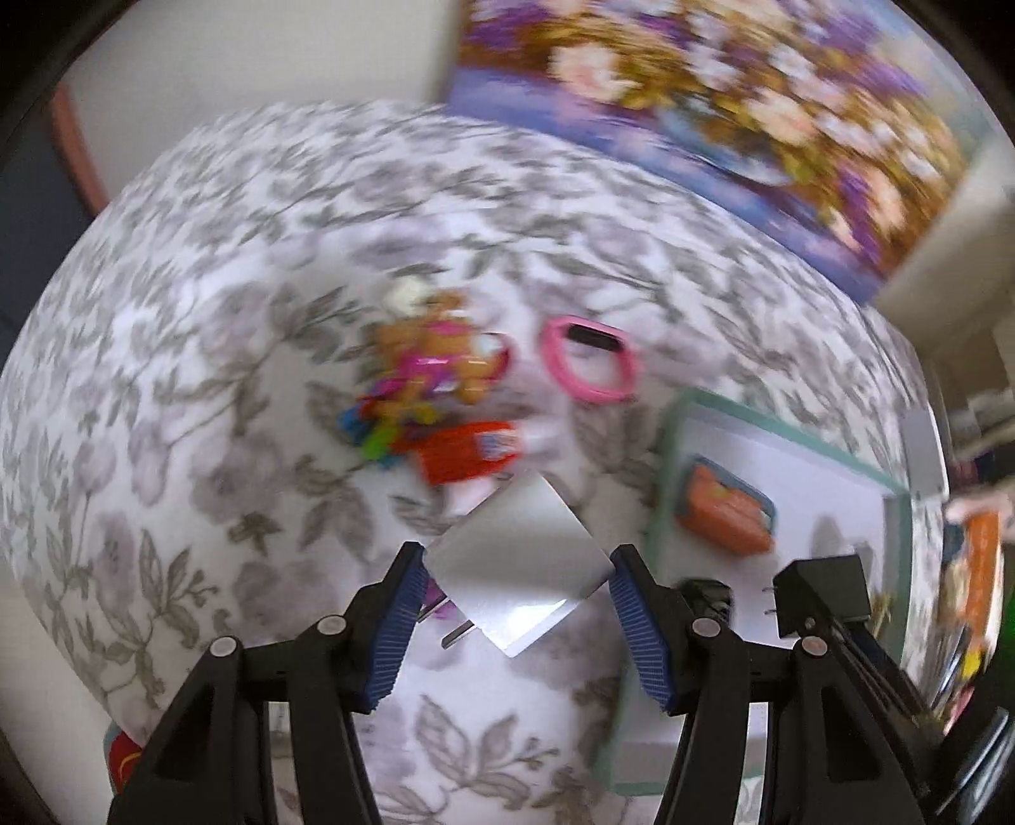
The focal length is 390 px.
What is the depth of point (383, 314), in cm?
22.9
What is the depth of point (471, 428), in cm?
19.3
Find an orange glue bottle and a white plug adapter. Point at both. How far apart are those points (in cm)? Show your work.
Orange glue bottle: at (470, 448), depth ≈ 19.0 cm
White plug adapter: at (517, 572), depth ≈ 9.9 cm
Difference in the image plane ≈ 3.9 cm
Depth difference = 19.0 − 9.9 = 9.1 cm
Straight-line distance = √(difference in the image plane² + depth difference²) = √(3.9² + 9.1²) = 9.9 cm
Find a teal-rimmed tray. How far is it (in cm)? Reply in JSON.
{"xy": [787, 432], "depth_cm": 21.7}
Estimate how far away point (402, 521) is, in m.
0.192
